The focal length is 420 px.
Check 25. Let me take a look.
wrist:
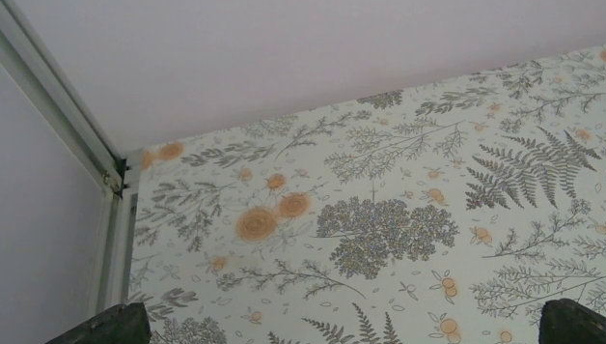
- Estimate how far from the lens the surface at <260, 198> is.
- about 43.1 centimeters
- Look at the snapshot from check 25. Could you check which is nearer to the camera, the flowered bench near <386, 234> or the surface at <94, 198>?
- the flowered bench near <386, 234>
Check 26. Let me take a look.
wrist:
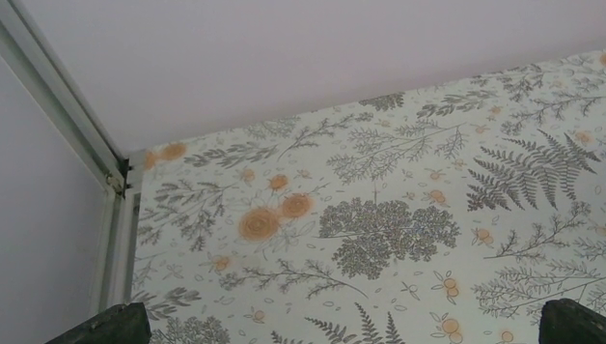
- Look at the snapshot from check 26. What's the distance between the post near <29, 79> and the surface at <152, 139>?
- about 14.1 centimeters
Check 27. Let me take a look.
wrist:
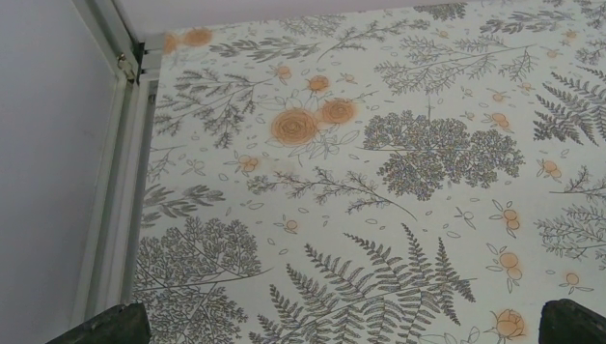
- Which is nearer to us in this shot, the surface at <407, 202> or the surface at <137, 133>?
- the surface at <407, 202>
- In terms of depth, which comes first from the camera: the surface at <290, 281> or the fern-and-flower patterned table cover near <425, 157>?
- the surface at <290, 281>
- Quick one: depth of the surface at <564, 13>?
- about 42.6 centimeters
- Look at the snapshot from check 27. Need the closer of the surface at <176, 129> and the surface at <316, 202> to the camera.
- the surface at <316, 202>
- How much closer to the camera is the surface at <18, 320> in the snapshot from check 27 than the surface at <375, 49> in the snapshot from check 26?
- 21.7 centimeters
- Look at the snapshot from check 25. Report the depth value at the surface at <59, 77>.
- about 44.0 centimeters
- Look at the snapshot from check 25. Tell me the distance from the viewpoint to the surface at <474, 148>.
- about 43.4 centimeters
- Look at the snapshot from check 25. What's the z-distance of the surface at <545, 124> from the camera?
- about 44.2 centimeters
